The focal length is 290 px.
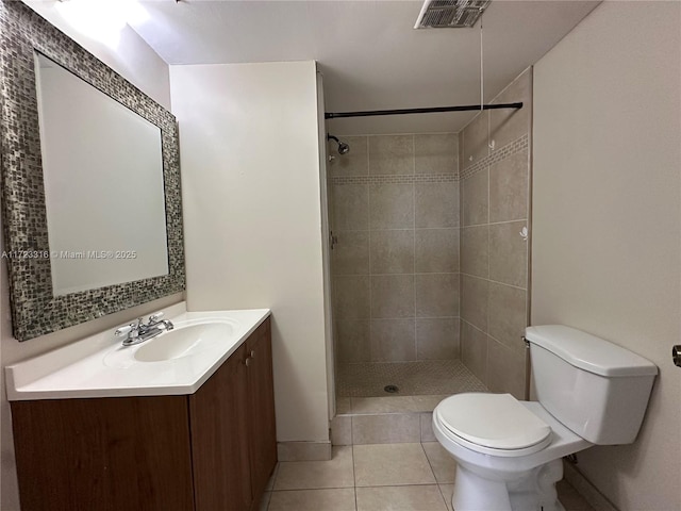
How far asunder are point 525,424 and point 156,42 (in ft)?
7.49

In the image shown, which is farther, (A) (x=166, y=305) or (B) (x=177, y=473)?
(A) (x=166, y=305)

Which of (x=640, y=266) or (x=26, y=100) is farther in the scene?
(x=640, y=266)

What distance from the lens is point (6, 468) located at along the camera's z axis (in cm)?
75

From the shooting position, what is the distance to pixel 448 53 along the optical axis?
56.3 inches

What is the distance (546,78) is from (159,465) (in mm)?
2214

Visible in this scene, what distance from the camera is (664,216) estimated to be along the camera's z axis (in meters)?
0.94

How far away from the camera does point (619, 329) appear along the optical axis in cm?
111

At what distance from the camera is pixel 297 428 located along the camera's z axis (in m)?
1.63

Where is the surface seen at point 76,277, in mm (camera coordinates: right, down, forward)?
(-860, 71, 936)

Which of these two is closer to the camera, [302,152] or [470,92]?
[302,152]

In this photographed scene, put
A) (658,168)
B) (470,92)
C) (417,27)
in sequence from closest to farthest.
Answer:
(658,168), (417,27), (470,92)

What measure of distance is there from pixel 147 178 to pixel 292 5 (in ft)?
3.12

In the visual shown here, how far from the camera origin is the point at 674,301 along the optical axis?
93 cm

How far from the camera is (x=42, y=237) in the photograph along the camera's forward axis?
0.84 meters

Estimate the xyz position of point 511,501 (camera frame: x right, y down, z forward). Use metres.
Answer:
(0.72, 1.04, 1.21)

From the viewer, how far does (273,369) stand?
1.60 meters

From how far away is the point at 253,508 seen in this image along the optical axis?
122 centimetres

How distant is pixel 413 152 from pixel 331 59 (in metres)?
1.25

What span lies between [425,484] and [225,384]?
1174 millimetres

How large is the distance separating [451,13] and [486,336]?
193 cm

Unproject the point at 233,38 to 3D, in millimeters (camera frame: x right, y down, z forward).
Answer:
(-488, -987, 1312)

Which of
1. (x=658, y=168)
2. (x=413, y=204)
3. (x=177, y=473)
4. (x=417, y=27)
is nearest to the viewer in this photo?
(x=177, y=473)
